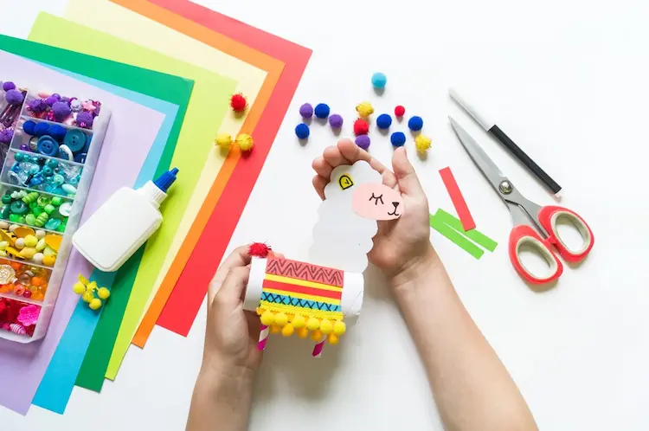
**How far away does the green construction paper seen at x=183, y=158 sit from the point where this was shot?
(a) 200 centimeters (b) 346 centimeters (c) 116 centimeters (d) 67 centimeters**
(d)

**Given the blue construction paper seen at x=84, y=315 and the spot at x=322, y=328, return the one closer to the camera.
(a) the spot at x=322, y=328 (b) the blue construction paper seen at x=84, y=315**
(a)

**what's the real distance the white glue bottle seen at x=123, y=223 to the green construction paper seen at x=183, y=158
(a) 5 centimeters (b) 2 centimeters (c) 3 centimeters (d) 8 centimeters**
(d)

